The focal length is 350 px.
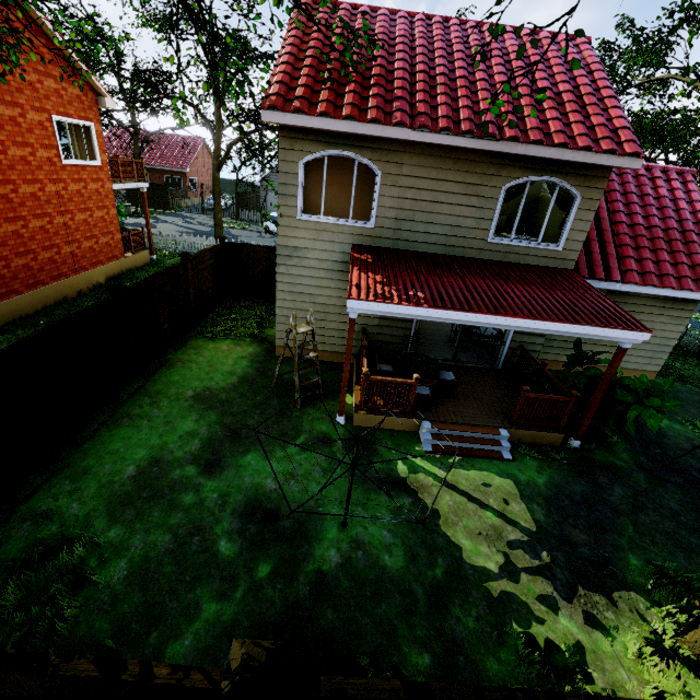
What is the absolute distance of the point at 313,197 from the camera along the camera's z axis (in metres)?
11.6

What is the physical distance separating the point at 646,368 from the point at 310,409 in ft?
38.5

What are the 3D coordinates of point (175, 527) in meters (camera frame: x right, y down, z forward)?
(-2.76, 2.81, 5.53)

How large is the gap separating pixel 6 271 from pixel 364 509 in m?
12.3

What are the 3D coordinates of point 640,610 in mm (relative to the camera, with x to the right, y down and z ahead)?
(4301, 3863, 5184)

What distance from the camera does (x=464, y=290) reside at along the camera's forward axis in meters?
7.57

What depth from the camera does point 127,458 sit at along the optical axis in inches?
262

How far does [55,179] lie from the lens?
11.7m

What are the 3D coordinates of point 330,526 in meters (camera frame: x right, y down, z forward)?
(-0.32, 2.95, 5.85)

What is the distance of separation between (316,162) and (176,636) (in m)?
11.7

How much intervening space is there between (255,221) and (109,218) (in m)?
21.5

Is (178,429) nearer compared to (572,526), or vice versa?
(572,526)

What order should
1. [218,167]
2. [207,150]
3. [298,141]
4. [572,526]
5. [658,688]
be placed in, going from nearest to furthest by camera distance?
[658,688]
[572,526]
[298,141]
[218,167]
[207,150]

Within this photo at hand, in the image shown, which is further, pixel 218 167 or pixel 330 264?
pixel 218 167

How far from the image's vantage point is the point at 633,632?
4.84 meters

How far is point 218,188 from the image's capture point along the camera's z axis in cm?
2156

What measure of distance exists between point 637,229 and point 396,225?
26.0 feet

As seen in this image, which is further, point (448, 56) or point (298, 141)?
point (448, 56)

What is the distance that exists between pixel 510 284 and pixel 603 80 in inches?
246

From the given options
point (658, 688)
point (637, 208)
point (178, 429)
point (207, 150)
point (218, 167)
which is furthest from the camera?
point (207, 150)

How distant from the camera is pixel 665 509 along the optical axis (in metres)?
7.01

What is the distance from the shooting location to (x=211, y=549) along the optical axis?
17.4 ft

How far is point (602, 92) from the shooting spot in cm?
888
